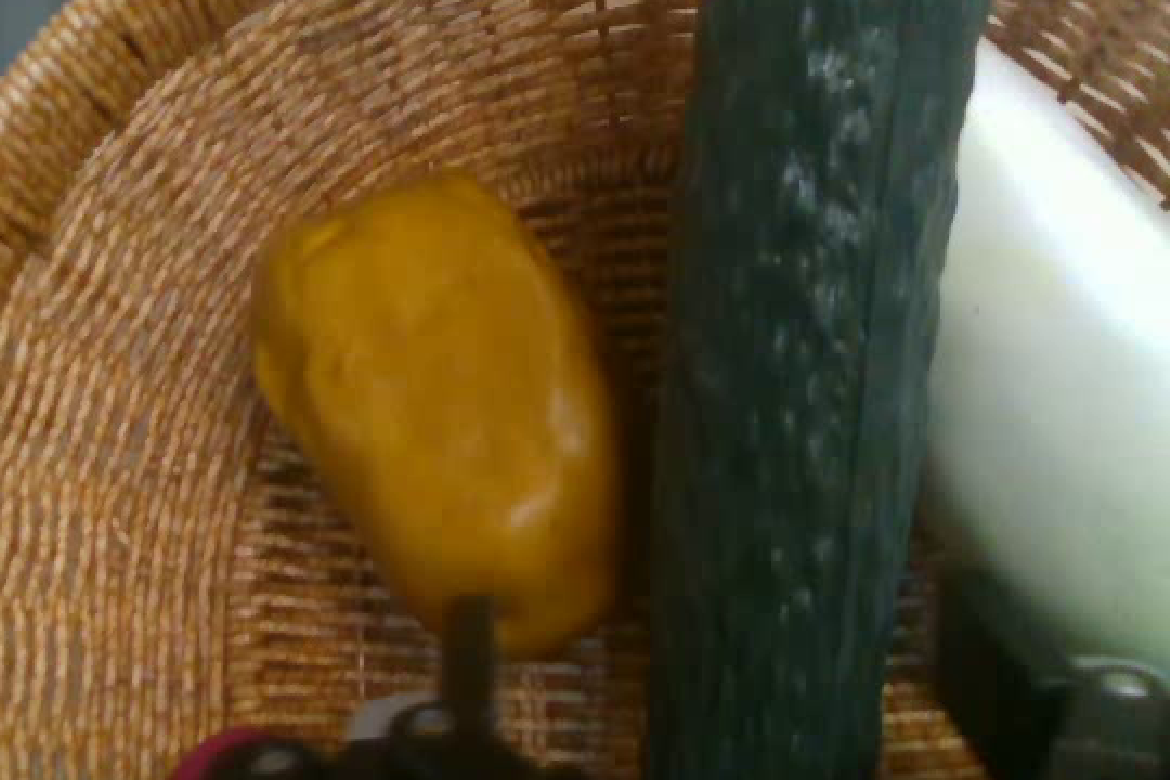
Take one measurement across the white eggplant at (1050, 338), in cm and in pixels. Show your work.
True span ≈ 8.6 cm
Opposite edges: (1050, 89), (1050, 618)
Apparent span = 618 - 89 = 529 px
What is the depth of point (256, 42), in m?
0.24
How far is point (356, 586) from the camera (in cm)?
25.9
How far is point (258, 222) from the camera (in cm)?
25.0
